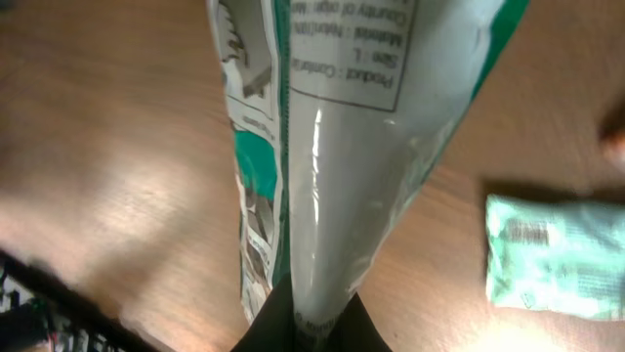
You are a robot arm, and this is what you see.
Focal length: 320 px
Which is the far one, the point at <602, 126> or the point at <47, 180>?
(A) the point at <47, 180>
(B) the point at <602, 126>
(A)
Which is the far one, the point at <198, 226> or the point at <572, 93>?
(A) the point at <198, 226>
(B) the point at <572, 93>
(A)
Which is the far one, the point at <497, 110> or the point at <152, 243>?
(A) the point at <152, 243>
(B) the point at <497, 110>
(A)
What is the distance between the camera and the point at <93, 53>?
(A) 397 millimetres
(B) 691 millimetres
(A)
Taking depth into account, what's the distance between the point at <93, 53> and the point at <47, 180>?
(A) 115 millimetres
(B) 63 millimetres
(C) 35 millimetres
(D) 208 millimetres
(D)
